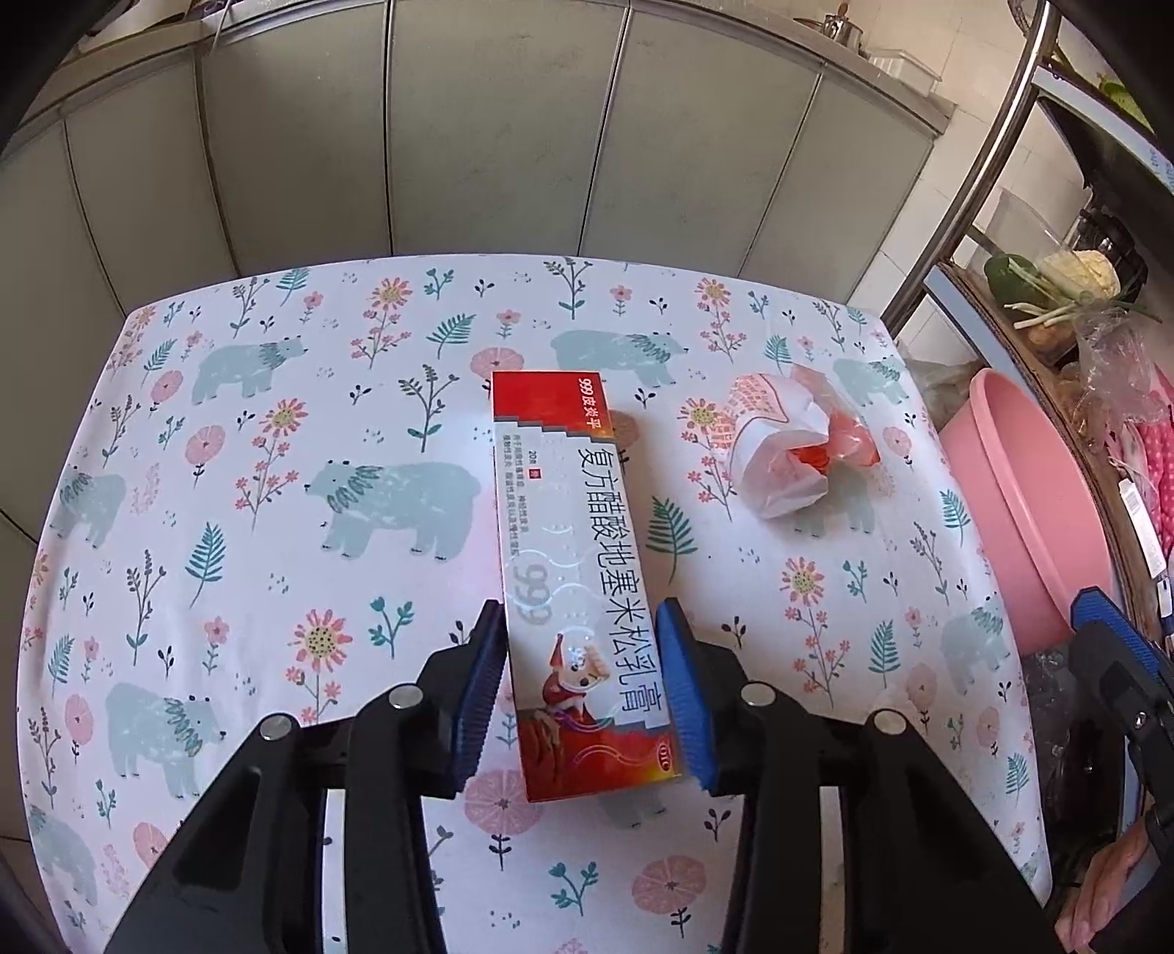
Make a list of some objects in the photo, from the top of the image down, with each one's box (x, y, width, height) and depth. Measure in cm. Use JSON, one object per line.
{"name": "clear plastic bag", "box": [899, 345, 86, 87], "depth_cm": 48.9}
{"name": "crumpled plastic wrapper", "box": [713, 365, 167, 154], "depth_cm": 14.3}

